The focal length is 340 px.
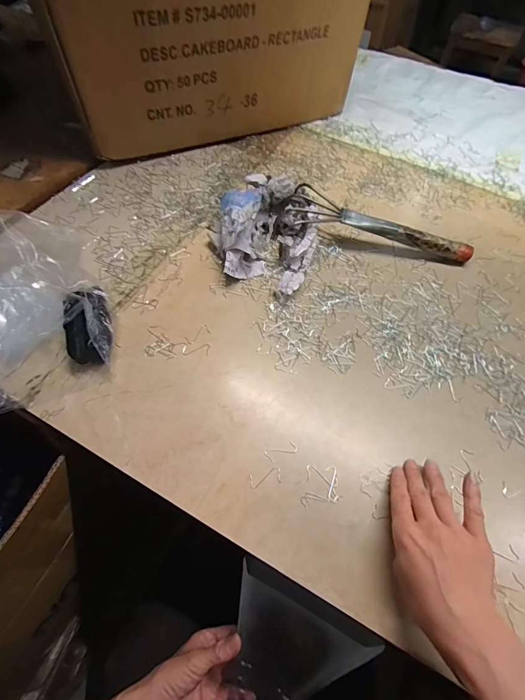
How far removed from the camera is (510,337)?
18.47 inches

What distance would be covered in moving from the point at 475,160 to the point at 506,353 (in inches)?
17.67

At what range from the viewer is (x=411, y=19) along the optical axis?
5.665ft

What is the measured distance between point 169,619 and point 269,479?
12.11 inches

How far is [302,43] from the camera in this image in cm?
61.4

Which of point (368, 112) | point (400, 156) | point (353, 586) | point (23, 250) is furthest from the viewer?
point (368, 112)

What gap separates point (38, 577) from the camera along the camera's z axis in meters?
0.450

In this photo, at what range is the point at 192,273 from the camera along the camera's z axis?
0.517m

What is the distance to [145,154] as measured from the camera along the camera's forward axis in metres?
0.642

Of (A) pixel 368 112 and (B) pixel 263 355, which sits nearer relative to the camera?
(B) pixel 263 355

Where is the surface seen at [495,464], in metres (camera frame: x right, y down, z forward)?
(0.263, 0.130, 0.378)

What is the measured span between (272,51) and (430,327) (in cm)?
53.1

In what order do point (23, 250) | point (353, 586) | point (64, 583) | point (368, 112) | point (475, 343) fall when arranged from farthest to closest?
point (368, 112) > point (64, 583) > point (475, 343) > point (23, 250) > point (353, 586)

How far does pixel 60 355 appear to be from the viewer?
0.433 m

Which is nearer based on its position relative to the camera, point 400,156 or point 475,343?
point 475,343

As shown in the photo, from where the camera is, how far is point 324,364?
44.1 centimetres

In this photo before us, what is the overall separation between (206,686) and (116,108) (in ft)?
2.629

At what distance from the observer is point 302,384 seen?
16.78 inches

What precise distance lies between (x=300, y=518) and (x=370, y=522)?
0.071m

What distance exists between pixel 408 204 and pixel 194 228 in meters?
0.376

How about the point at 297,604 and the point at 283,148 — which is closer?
the point at 297,604

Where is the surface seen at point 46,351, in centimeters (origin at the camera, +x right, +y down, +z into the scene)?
(-27.3, 0.4, 43.4)

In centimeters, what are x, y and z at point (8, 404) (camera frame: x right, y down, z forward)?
(-29.3, 6.5, 39.1)
